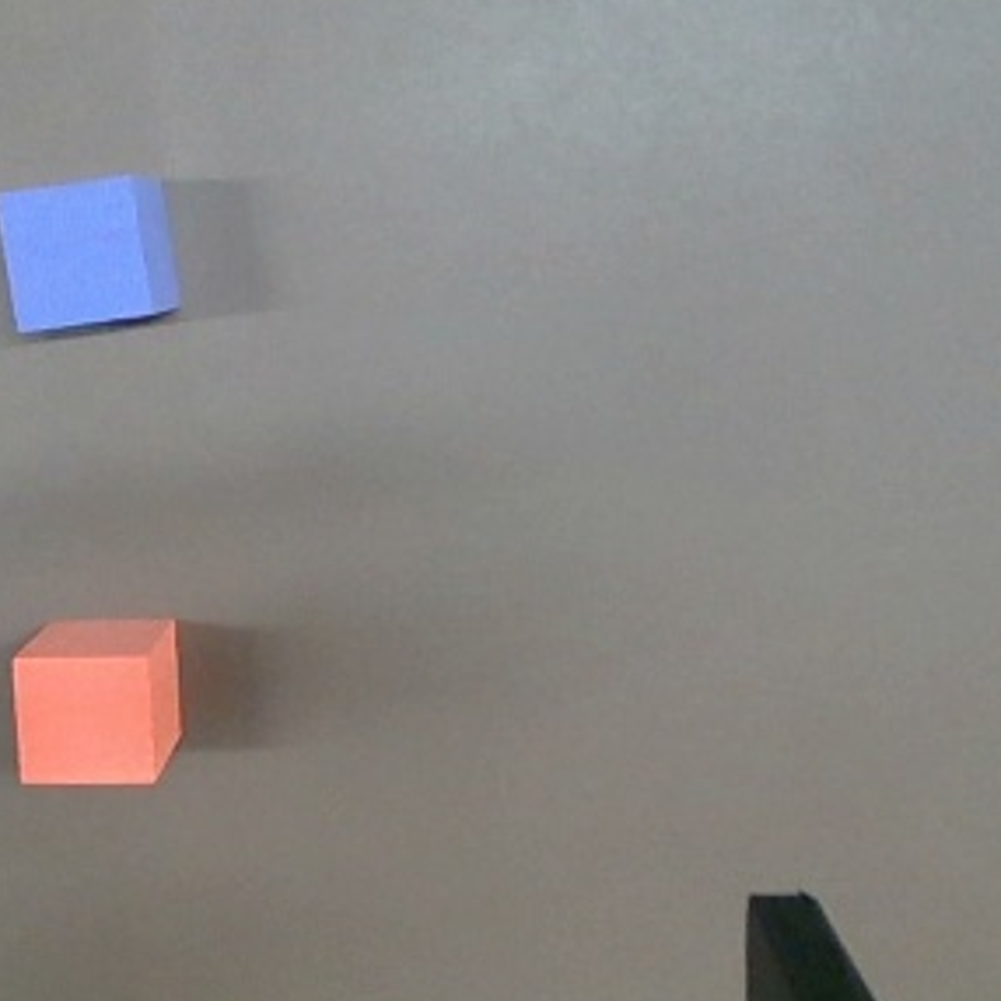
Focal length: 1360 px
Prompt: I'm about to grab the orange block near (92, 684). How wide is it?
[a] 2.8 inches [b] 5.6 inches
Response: a

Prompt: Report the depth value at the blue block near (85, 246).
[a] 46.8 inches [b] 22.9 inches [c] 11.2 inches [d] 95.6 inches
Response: b

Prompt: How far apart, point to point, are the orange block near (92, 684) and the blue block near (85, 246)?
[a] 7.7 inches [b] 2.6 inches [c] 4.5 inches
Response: a

